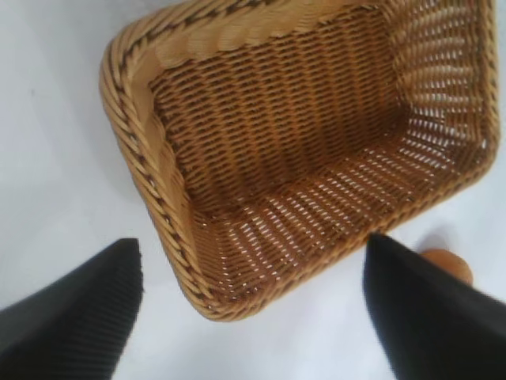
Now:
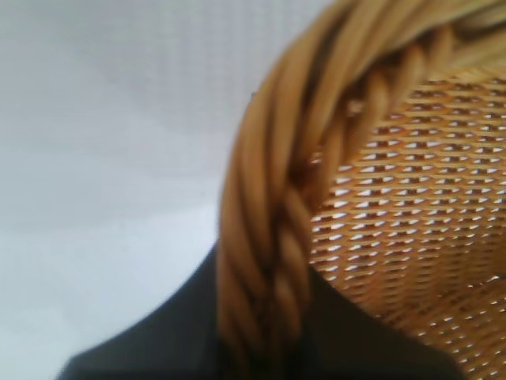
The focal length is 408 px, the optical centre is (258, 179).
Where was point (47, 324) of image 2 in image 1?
[82, 169]
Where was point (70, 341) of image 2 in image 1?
[91, 194]
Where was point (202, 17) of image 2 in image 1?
out of view
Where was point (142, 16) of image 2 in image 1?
out of view
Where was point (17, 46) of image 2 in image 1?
out of view
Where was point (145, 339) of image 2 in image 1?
on the gripper
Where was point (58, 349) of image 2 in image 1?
[79, 196]
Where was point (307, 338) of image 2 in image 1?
on the gripper
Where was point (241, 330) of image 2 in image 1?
moved
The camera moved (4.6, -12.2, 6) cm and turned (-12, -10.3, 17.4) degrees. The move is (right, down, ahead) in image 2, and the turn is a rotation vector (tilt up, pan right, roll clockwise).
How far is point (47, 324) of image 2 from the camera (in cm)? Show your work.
Match in image 1: (82, 169)
Lens distortion: small
With the camera's turn undone = (82, 169) rotated by (12, 10.3, -17.4) degrees = (153, 127)
Shift in y = 127 − 324 = -197 px
Pixels from centre = 127 − 179 = -52 px
Depth = (focal length × move down − pixels from centre × move ahead) / shift = (408 × (-12.2) − (-52) × 6) / (-197) = (-4977.6 − (-312)) / (-197) = -4665.6 / (-197) = 23.7 cm
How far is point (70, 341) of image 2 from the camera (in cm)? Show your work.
Match in image 1: (91, 194)
Lens distortion: small
With the camera's turn undone = (91, 194) rotated by (12, 10.3, -17.4) degrees = (169, 147)
Shift in y = 147 − 341 = -194 px
Pixels from centre = 147 − 179 = -32 px
Depth = (focal length × move down − pixels from centre × move ahead) / shift = (408 × (-12.2) − (-32) × 6) / (-194) = (-4977.6 − (-192)) / (-194) = -4785.6 / (-194) = 24.7 cm
